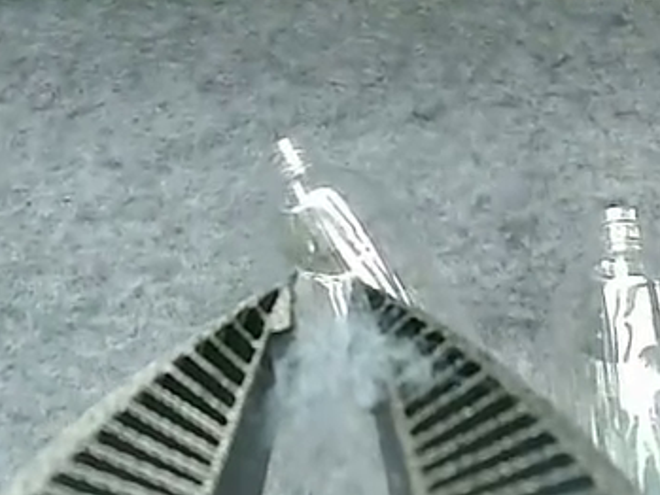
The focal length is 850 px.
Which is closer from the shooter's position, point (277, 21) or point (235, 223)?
point (235, 223)

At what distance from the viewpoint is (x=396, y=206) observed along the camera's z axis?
0.877 feet

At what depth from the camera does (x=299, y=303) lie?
131 mm

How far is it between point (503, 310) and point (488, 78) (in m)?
0.095

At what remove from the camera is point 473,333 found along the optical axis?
24.2cm

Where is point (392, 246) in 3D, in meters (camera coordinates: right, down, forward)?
(0.019, 0.000, 0.259)

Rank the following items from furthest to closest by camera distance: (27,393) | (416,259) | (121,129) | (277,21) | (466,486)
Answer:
(277,21), (121,129), (416,259), (27,393), (466,486)

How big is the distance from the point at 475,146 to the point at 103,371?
5.35 inches

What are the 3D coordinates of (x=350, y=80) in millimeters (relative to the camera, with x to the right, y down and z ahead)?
(7, -59, 299)

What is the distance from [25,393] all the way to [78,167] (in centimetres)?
7.8

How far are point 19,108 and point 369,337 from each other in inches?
8.43

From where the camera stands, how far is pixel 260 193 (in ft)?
0.887

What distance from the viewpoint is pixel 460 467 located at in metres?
0.096

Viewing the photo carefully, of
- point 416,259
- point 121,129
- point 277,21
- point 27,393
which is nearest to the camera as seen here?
point 27,393

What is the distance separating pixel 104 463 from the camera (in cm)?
9.6

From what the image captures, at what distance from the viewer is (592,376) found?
23.4 cm

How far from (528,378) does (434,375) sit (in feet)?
0.434

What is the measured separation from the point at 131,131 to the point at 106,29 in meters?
0.055

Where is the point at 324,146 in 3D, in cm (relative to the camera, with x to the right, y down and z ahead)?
(-0.2, -3.4, 28.2)

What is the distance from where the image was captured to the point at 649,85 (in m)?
0.297

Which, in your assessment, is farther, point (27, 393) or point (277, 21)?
point (277, 21)

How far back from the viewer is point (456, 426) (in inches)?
4.00
